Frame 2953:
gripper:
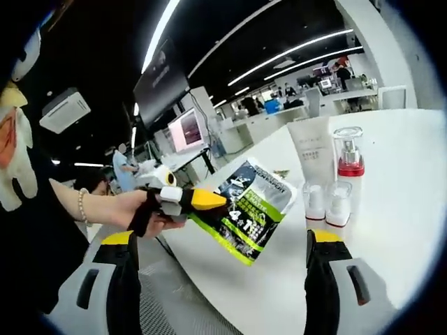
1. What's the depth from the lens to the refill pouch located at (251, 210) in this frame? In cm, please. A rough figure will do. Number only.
20
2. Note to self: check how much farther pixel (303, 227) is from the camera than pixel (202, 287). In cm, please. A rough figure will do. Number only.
3
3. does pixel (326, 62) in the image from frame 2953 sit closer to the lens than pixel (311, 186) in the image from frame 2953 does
No.
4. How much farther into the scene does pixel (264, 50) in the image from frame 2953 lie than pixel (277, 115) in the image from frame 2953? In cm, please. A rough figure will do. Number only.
72
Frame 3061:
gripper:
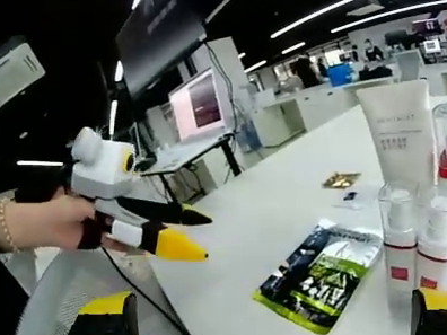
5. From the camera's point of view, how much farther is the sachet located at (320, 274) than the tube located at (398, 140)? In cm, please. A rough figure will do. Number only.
9
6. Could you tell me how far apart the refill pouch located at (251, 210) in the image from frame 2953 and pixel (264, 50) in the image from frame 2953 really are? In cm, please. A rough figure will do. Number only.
481
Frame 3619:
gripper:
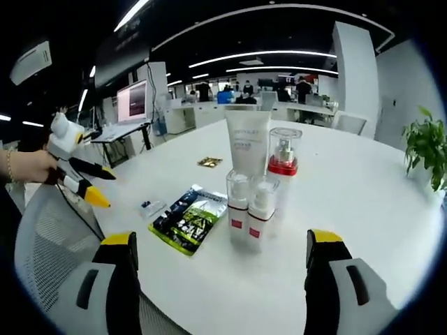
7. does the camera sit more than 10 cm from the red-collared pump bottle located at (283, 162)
Yes.
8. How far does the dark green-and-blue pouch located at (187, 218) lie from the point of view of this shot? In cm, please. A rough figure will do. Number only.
27
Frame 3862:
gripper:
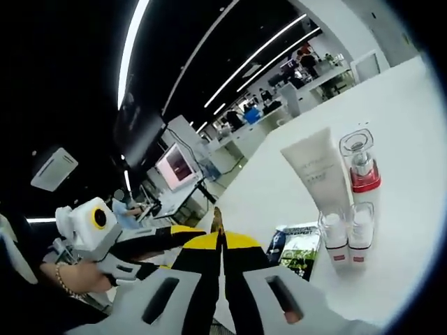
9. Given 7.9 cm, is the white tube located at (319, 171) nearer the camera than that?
No.
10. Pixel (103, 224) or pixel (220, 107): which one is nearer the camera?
pixel (103, 224)
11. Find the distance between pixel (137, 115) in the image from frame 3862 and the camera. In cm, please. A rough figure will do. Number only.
66
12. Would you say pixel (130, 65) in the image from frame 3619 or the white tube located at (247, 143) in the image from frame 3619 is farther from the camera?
pixel (130, 65) in the image from frame 3619
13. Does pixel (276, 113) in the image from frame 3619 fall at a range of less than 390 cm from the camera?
Yes.
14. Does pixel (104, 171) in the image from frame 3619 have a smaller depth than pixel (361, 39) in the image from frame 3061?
Yes.
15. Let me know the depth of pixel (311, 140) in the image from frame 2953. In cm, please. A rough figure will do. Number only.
16
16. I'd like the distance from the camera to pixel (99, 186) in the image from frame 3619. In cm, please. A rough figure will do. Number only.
41
